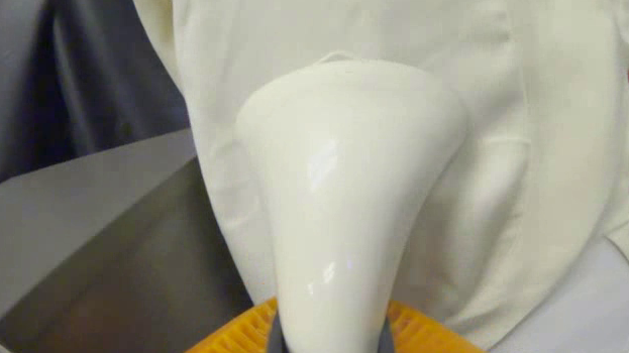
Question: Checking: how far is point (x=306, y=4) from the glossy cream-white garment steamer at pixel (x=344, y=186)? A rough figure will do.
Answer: 11 cm

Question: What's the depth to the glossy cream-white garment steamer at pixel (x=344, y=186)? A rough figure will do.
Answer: 12 cm

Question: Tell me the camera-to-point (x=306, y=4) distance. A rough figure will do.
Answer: 15 cm

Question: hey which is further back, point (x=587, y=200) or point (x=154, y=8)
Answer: point (x=154, y=8)

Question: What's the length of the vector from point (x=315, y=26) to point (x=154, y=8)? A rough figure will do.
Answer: 11 cm

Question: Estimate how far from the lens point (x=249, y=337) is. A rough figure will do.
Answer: 10 cm

